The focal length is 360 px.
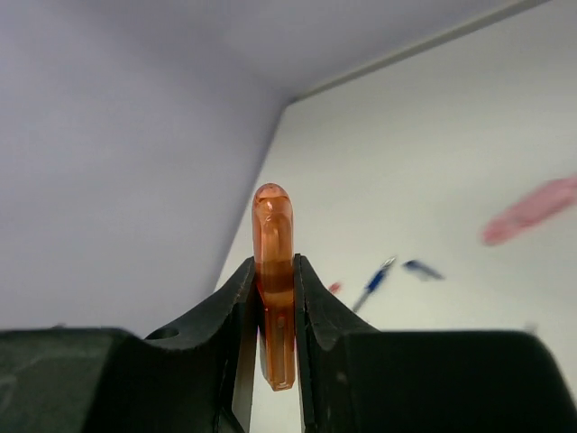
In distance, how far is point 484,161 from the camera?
401mm

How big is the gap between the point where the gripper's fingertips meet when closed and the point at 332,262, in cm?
38.8

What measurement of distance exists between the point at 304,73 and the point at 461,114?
43.7 cm

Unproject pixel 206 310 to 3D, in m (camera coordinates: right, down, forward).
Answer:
(-0.021, 0.023, 0.090)

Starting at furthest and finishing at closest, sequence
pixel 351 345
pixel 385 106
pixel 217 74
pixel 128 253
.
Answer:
pixel 217 74 > pixel 128 253 > pixel 385 106 > pixel 351 345

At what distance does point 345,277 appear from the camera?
49.5 cm

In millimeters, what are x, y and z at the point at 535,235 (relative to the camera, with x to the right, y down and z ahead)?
(227, 16, 328)

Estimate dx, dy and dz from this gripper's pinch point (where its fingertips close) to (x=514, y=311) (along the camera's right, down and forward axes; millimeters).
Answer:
(206, 63, 166)

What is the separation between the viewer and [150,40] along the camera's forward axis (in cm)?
72.2

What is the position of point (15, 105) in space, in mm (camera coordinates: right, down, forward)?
(-473, -197, 607)

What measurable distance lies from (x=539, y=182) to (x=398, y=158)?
0.197m

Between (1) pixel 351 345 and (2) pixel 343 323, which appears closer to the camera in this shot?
(1) pixel 351 345

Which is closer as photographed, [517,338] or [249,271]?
[517,338]

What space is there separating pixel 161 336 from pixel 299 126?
2.485 ft

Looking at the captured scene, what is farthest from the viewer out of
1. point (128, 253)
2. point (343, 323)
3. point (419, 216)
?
point (128, 253)

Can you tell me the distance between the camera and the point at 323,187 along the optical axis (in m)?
0.626

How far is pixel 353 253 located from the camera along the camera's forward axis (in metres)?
0.501

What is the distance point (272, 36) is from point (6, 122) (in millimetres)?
509

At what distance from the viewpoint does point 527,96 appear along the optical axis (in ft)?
1.286

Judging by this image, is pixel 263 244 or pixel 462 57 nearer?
pixel 263 244

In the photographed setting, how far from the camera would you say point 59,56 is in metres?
0.640

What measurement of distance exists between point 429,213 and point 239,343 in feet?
1.291

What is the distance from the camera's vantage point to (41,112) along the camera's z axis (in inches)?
24.70

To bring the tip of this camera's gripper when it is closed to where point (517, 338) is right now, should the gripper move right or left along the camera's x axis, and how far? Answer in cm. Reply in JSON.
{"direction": "right", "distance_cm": 2.7}

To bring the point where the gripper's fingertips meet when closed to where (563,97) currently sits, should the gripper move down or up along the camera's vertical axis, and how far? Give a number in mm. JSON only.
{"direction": "up", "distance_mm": 143}

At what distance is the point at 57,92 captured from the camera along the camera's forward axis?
2.097 ft

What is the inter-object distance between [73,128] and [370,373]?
0.768 m
